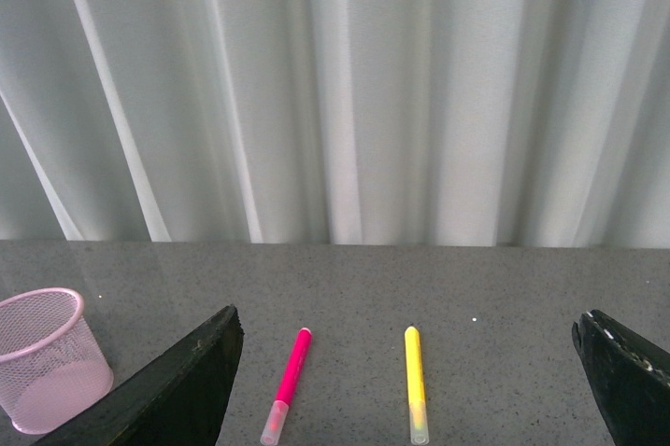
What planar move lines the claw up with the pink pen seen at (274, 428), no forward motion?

3.7 in left, then 10.4 in down

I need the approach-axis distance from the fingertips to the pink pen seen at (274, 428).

5.8 in

